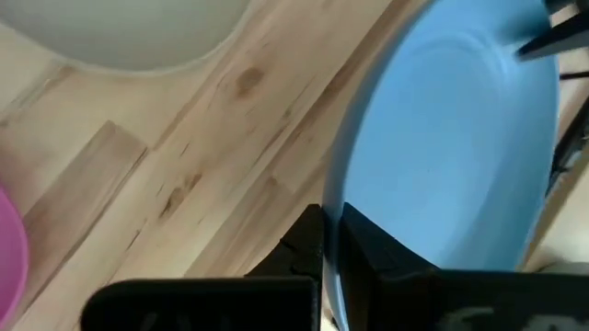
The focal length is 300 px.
The spot at <65, 263> is less than 10 centimetres from camera, true? Answer yes or no.
no
Find the depth of the spot at <242, 140>. Report lengths in cm. Round it.
29
Can you tell how far the spot at <239, 129> is from the camera, in cm? Round it.
28
Check if the spot at <357, 134> is closer to camera than the spot at <280, 266>. Answer yes or no.
no
For this image, determine the depth of the spot at <254, 77>. Report lengths in cm. Round it.
28
how far is the spot at <242, 140> from the spot at <357, 134> in real life
Report lengths in cm. Round it.
20
How far is the spot at <479, 103> from me, looking through this camera, in cm? Round it.
17
